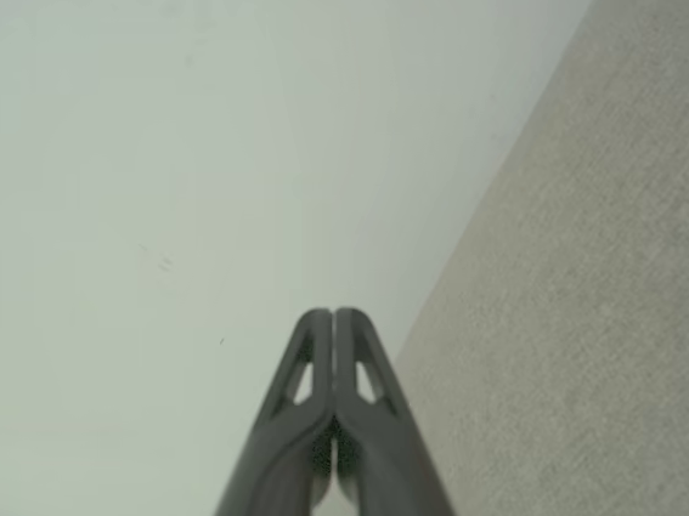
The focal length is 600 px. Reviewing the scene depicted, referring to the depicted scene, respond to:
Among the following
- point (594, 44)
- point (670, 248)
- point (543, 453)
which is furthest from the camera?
point (594, 44)

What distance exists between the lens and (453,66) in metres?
0.586

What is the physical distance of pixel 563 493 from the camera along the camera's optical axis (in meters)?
0.238

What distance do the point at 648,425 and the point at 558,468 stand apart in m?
0.052

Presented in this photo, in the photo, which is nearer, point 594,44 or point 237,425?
point 594,44

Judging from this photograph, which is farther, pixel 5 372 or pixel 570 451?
pixel 5 372

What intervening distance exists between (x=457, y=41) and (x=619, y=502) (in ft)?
1.534

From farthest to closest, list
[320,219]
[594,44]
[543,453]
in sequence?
[320,219] > [594,44] > [543,453]

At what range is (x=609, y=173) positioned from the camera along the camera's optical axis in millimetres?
275

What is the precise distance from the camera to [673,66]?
0.827 ft

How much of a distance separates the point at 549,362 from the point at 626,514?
0.272 feet

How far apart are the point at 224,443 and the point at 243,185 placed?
44.8 centimetres

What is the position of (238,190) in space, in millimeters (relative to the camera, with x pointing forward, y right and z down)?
(662, -118, -76)

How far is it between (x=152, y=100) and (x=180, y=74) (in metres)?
0.042

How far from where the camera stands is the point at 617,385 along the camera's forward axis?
22.6 cm

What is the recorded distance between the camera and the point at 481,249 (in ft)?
1.313

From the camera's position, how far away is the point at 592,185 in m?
0.286

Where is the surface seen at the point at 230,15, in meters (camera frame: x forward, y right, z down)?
(0.564, -0.107, -0.228)

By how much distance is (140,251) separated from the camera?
28.04 inches

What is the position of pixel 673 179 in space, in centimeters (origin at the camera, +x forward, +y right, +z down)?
(23.0, 12.6, -3.0)

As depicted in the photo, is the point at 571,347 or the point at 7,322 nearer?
the point at 571,347

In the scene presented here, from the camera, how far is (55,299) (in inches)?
29.82
